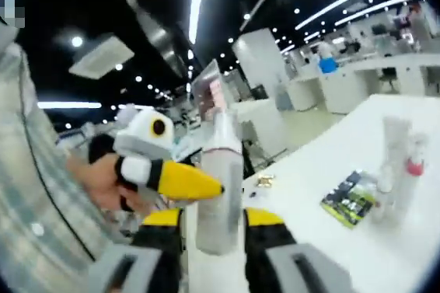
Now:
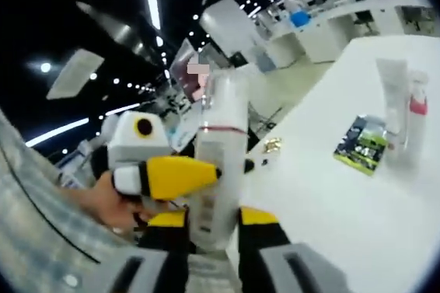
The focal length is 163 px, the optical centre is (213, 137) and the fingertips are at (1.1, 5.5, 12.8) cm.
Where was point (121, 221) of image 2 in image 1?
[107, 200]
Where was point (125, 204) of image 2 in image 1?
[117, 187]
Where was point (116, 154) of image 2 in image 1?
[126, 143]
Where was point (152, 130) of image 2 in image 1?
[164, 134]
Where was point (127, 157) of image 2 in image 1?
[137, 149]
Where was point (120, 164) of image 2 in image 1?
[128, 153]
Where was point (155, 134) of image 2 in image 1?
[166, 138]
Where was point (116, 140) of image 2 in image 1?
[130, 131]
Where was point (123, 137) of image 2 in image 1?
[138, 130]
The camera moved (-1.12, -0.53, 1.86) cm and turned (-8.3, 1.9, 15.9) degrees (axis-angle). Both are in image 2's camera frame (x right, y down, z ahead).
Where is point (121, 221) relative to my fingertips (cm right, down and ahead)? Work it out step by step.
Same point in image 1: (107, 200)
Lens distortion: too large to triangulate
Depth by eye ≈ 16.7 cm
Right of the camera ≈ -12.0 cm
Down from the camera ≈ 11.1 cm
From the fingertips = (right, down, depth) − fingertips = (-12.0, 11.1, 16.7) − (1.1, 5.5, 12.8) = (-13.1, 5.6, 3.9) cm
Between the fingers? no
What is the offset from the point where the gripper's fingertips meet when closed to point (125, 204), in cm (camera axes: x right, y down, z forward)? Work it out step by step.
Same point in image 1: (117, 187)
Lens distortion: too large to triangulate
Depth by eye ≈ 15.8 cm
Right of the camera ≈ -10.2 cm
Down from the camera ≈ 7.9 cm
From the fingertips = (right, down, depth) − fingertips = (-10.2, 7.9, 15.8) − (1.1, 5.5, 12.8) = (-11.3, 2.4, 3.0) cm
Between the fingers? no
